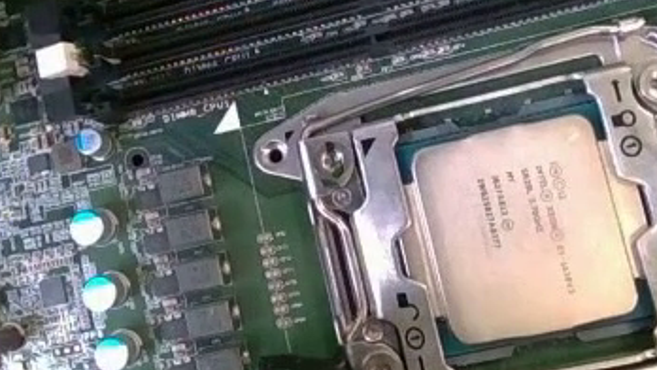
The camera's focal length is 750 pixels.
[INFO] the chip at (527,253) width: 4.2 cm.
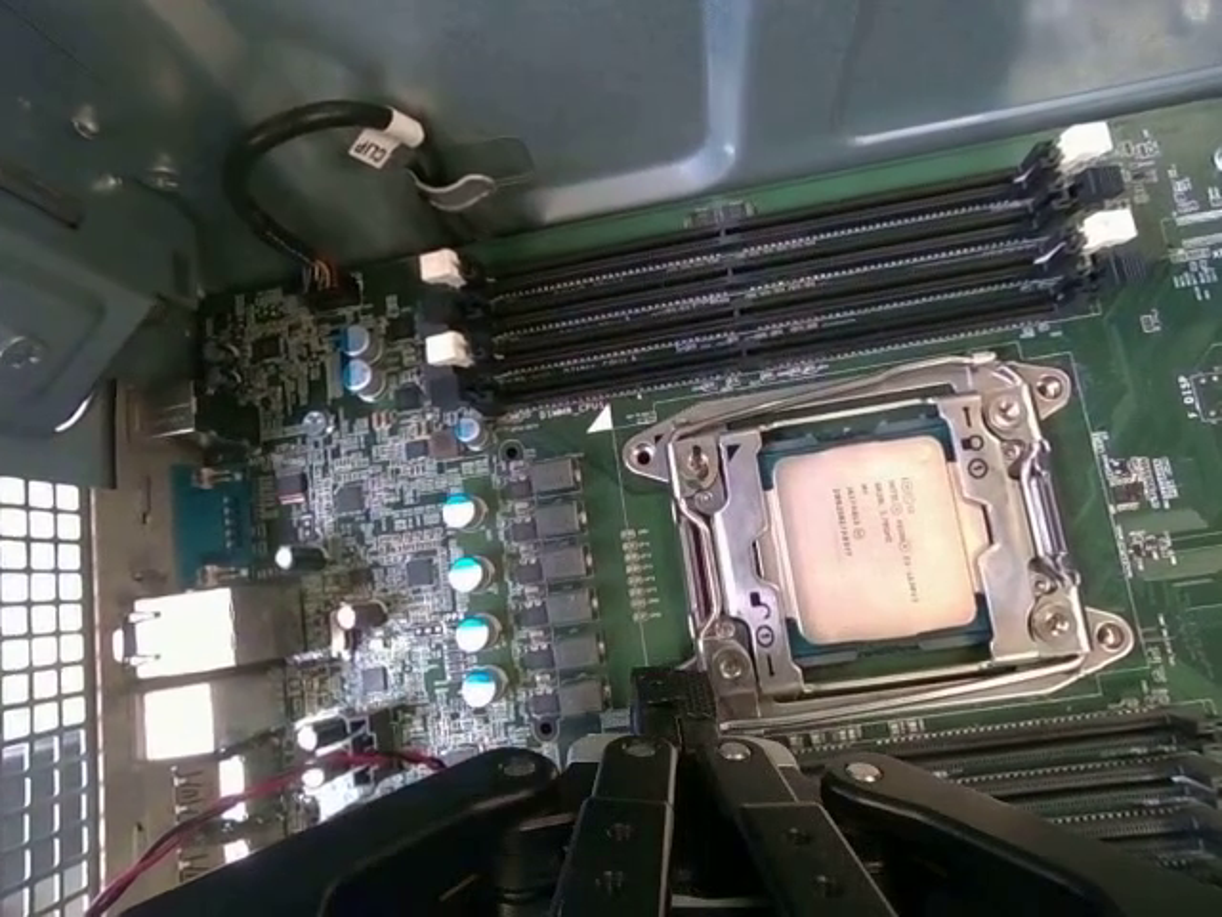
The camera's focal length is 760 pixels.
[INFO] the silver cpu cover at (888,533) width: 8.1 cm.
